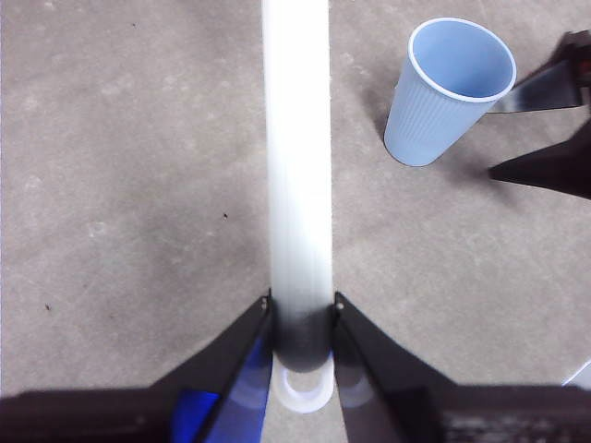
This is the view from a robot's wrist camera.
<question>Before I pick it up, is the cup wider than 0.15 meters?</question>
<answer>No.</answer>
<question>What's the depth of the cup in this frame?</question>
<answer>Roughly 0.36 meters.</answer>
